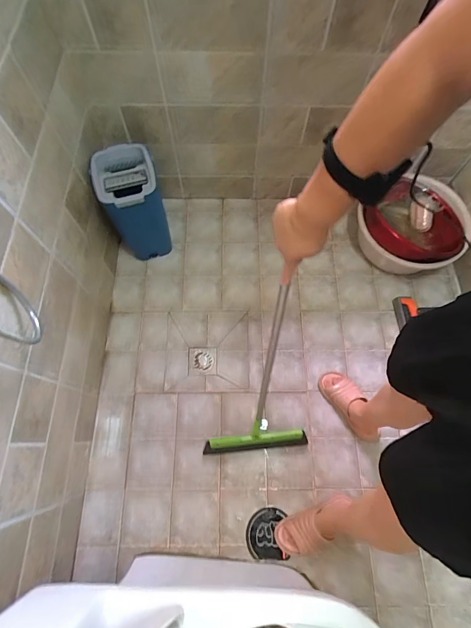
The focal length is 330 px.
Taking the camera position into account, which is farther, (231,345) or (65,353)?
(231,345)

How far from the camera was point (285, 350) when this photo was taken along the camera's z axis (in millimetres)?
1198

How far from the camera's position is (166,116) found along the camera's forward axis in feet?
3.440

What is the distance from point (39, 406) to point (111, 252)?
0.666 metres

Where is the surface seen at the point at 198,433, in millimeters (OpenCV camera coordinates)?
(-123, 398, 1108)

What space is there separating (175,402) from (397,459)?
788mm

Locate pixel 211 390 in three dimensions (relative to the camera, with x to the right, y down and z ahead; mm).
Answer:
(-82, 266, 1152)

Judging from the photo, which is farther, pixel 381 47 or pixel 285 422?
pixel 285 422

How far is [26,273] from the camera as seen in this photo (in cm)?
72.9

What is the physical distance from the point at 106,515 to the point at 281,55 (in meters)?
1.420

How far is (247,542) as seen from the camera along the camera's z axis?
0.989 m

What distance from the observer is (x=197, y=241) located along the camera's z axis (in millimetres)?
1399

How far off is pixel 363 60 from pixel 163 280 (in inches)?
37.47

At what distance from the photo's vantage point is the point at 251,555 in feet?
3.181

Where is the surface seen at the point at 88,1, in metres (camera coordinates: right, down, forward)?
(-0.340, -0.724, 0.771)

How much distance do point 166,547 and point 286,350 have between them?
2.350 ft

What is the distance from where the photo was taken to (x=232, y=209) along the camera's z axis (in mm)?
1416

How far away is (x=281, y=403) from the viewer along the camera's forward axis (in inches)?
44.67

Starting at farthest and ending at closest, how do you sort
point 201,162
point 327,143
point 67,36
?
1. point 201,162
2. point 67,36
3. point 327,143

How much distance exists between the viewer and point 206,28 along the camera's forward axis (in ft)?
2.864

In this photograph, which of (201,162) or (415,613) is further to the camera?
(201,162)

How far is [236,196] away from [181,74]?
0.537 metres

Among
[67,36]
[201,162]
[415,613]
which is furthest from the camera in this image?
[201,162]
